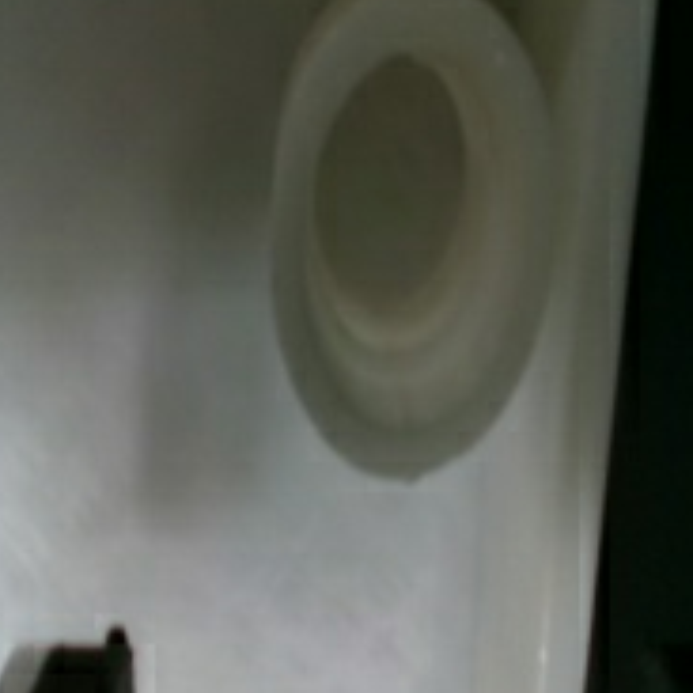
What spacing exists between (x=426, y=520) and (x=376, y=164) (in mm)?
38

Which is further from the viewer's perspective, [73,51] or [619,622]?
[619,622]

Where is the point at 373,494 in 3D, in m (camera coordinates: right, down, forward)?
(0.005, 0.014, 0.103)

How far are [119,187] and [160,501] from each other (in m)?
0.030

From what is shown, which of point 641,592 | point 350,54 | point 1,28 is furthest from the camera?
point 641,592

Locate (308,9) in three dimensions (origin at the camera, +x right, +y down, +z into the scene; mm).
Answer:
(-5, -27, 85)

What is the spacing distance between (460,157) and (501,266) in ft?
0.056

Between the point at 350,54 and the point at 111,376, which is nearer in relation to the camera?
the point at 350,54

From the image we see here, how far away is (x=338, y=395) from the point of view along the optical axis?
0.069m

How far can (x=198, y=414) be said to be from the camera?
3.80 inches

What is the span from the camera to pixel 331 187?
87 mm

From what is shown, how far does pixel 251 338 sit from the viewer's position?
95 millimetres

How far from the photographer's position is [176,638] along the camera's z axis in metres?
0.103

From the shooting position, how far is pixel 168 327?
0.306 ft

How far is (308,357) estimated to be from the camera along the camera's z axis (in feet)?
0.216

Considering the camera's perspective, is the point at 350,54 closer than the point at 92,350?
Yes

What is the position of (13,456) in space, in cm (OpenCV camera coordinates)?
(-5.3, 1.0, 9.5)

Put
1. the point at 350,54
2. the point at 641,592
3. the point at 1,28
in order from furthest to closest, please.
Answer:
the point at 641,592
the point at 1,28
the point at 350,54

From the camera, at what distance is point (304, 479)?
0.101 meters

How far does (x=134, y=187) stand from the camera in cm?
8.8

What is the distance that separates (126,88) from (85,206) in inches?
0.47
